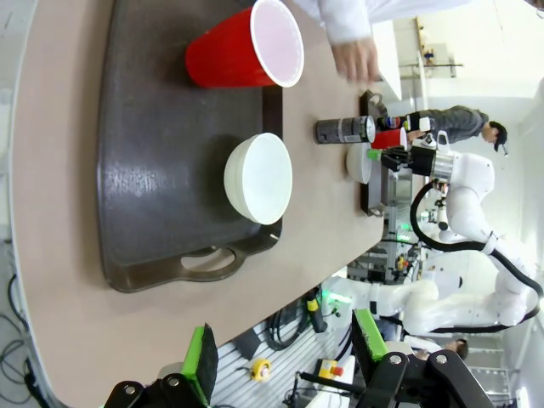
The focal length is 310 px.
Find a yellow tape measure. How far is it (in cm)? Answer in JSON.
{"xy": [261, 365], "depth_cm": 72.9}
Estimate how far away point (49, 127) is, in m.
0.199
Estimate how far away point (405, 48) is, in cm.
382.8
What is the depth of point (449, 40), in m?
3.540
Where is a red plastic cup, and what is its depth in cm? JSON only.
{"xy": [253, 48], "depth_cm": 24.6}
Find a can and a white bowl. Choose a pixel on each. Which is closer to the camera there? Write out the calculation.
Can: pixel (358, 129), depth ≈ 55.1 cm
White bowl: pixel (257, 178), depth ≈ 35.9 cm
Compare the depths: 35.9 < 55.1
Answer: white bowl
